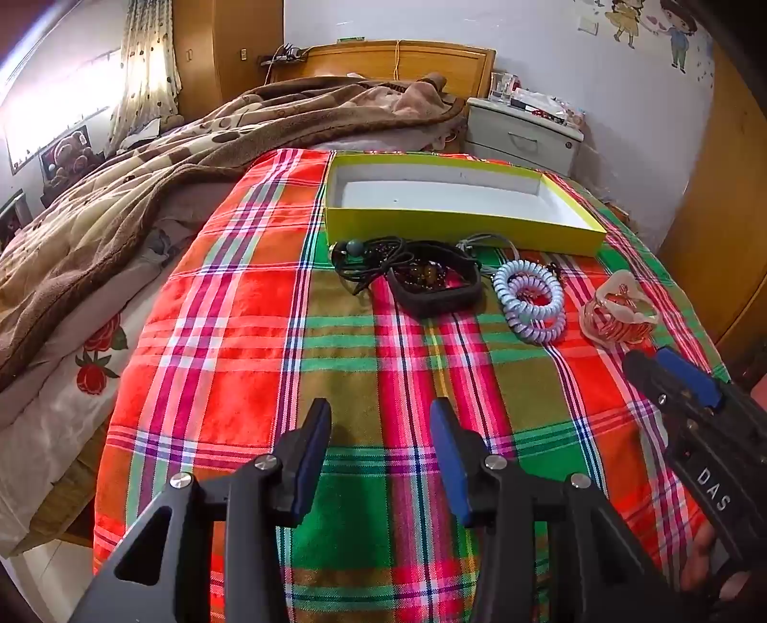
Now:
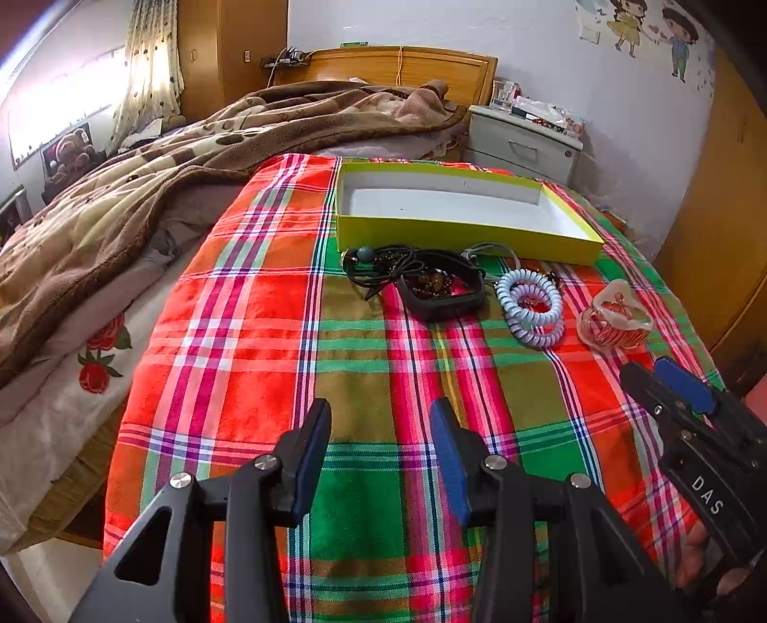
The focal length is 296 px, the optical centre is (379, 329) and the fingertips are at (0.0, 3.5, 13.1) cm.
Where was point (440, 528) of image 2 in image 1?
[429, 537]
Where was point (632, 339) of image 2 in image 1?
[637, 333]
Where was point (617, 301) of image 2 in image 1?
[621, 293]
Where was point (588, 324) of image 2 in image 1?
[591, 317]
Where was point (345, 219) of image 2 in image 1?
[334, 211]
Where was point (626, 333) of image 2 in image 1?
[631, 327]
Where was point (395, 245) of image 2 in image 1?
[386, 237]
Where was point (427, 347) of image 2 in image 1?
[418, 344]
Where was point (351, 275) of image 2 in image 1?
[340, 269]
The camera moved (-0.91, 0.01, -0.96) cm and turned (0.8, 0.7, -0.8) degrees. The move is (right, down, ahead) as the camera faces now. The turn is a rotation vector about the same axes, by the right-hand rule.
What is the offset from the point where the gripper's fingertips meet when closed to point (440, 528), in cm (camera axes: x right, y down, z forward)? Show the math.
In image 1: (429, 537)
Lens distortion: too large to triangulate
Estimated depth ≈ 11.1 cm
Right of the camera ≈ 2.8 cm
Down from the camera ≈ 9.1 cm
Offset = (right, down, depth) − fingertips = (2.8, 9.1, 11.1) − (0.0, 3.5, 13.1) = (2.8, 5.6, -2.0) cm
Would closing now pinch that exact spot? no
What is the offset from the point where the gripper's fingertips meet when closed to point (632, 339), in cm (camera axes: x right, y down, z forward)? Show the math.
In image 1: (637, 333)
Lens distortion: too large to triangulate
Estimated depth ≈ 18.1 cm
Right of the camera ≈ 21.4 cm
Down from the camera ≈ 0.8 cm
Offset = (right, down, depth) − fingertips = (21.4, 0.8, 18.1) − (0.0, 3.5, 13.1) = (21.4, -2.7, 5.0) cm
Would closing now pinch that exact spot? no
